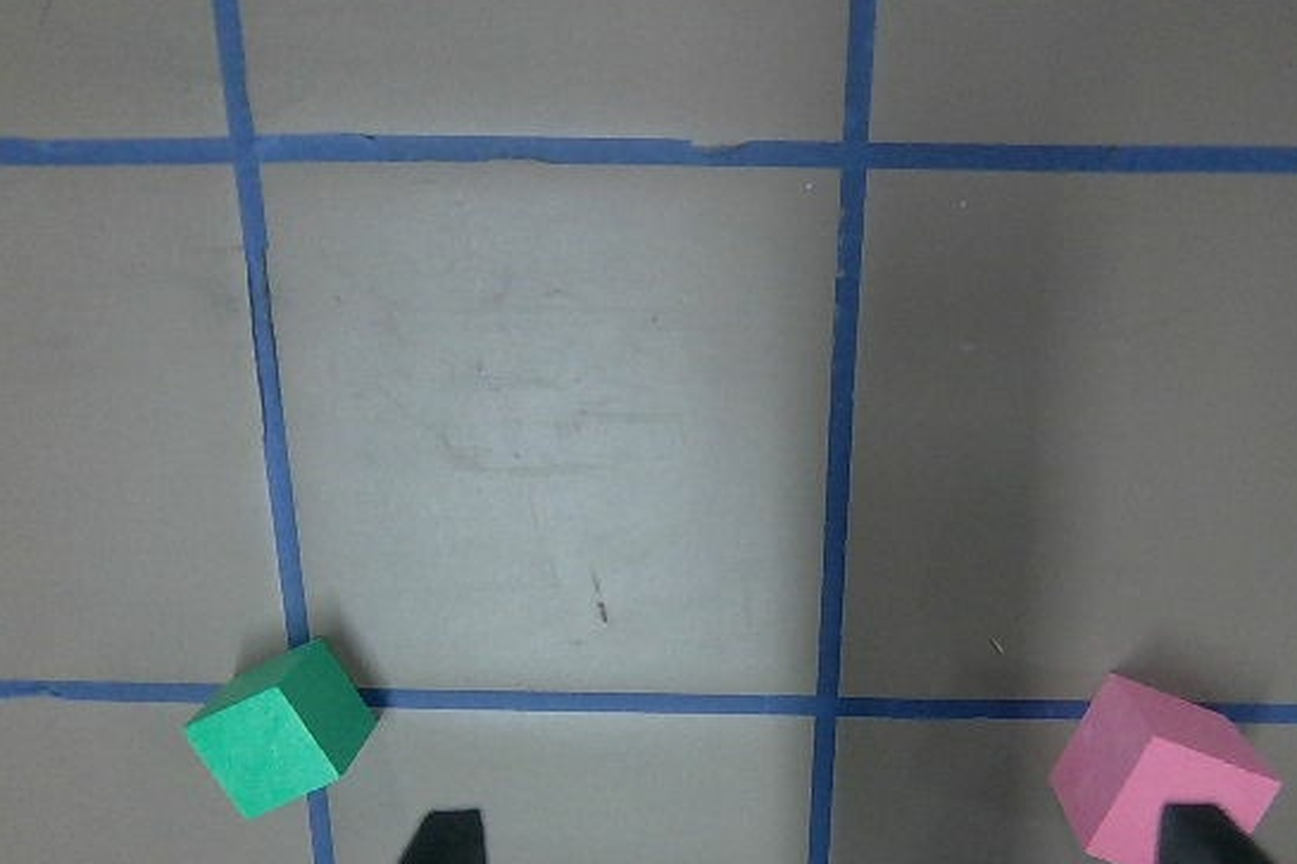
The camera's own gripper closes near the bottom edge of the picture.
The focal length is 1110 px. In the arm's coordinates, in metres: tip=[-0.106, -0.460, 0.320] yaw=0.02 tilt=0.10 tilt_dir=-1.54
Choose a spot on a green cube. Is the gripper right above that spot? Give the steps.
Green cube: at (289, 724)
Where the gripper would land: (782, 416)
Offset right in the image ≈ -0.204 m
Offset up in the image ≈ -0.113 m
Image right, in the arm's axes = (cos(yaw), sin(yaw)) = (cos(0.02), sin(0.02)) = (1.000, 0.020)
Image up, in the arm's axes = (-sin(yaw), cos(yaw)) = (-0.020, 1.000)
Move = offset right × image right + offset up × image up = -0.204 × (1.000, 0.020) + (-0.113) × (-0.020, 1.000) = (-0.202, -0.117) m
New position = tip + move = (-0.106, -0.460) + (-0.202, -0.117) = (-0.308, -0.577) m
Distance to move = √((-0.202)² + (-0.117)²) = 0.233 m
Lined up (within 0.02 m)? 0.233 ≥ 0.02, so no
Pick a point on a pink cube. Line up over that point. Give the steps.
Pink cube: at (1145, 750)
Where the gripper would land: (782, 416)
Offset right in the image ≈ 0.143 m
Offset up in the image ≈ -0.129 m
Image right, in the arm's axes = (cos(yaw), sin(yaw)) = (cos(0.02), sin(0.02)) = (1.000, 0.020)
Image up, in the arm's axes = (-sin(yaw), cos(yaw)) = (-0.020, 1.000)
Move = offset right × image right + offset up × image up = 0.143 × (1.000, 0.020) + (-0.129) × (-0.020, 1.000) = (0.146, -0.126) m
New position = tip + move = (-0.106, -0.460) + (0.146, -0.126) = (0.040, -0.586) m
Distance to move = √(0.146² + (-0.126)²) = 0.193 m
Lined up before the move (within 0.02 m)? 0.193 ≥ 0.02, so no
